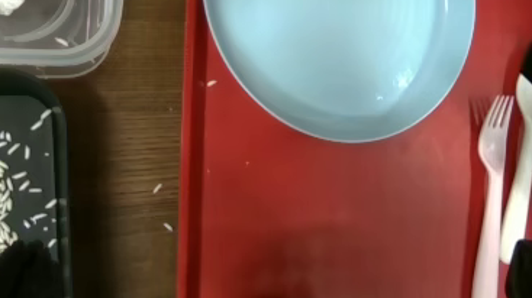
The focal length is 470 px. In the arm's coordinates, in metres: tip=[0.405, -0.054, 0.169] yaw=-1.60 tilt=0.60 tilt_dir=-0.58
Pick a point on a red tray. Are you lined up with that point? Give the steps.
Red tray: pixel (329, 224)
Spot straight below the gripper: (172, 172)
Error right in the image: about 0.098 m
Error up in the image: about -0.035 m
Image right, in the arm's axes = (cos(yaw), sin(yaw)) = (cos(-1.60), sin(-1.60)) = (-0.029, -1.000)
Image up, in the arm's axes = (-sin(yaw), cos(yaw)) = (1.000, -0.029)
Move = error right * image right + error up * image up = 0.098 * (-0.029, -1.000) + (-0.035) * (1.000, -0.029) = (-0.038, -0.097) m
Goal = tip + move = (0.405, -0.054) + (-0.038, -0.097) = (0.367, -0.151) m
Length of the move = sqrt((-0.038)^2 + (-0.097)^2) = 0.104 m
Lined up (within 0.02 m)? 0.104 >= 0.02, so no
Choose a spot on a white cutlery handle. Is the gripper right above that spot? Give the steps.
White cutlery handle: pixel (487, 256)
Spot straight below the gripper: (172, 172)
Error right in the image: about 0.218 m
Error up in the image: about -0.065 m
Image right, in the arm's axes = (cos(yaw), sin(yaw)) = (cos(-1.60), sin(-1.60)) = (-0.029, -1.000)
Image up, in the arm's axes = (-sin(yaw), cos(yaw)) = (1.000, -0.029)
Move = error right * image right + error up * image up = 0.218 * (-0.029, -1.000) + (-0.065) * (1.000, -0.029) = (-0.071, -0.216) m
Goal = tip + move = (0.405, -0.054) + (-0.071, -0.216) = (0.334, -0.270) m
Length of the move = sqrt((-0.071)^2 + (-0.216)^2) = 0.227 m
Lined up (within 0.02 m)? 0.227 >= 0.02, so no
